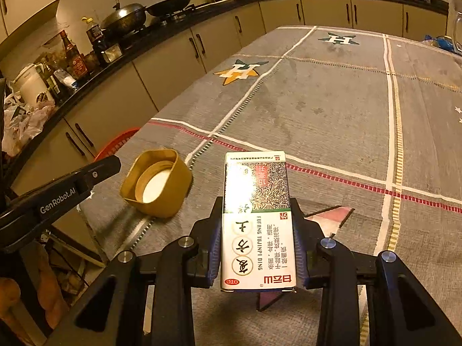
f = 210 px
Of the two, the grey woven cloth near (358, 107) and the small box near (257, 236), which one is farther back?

grey woven cloth

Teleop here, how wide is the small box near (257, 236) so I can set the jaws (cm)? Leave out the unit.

3.3

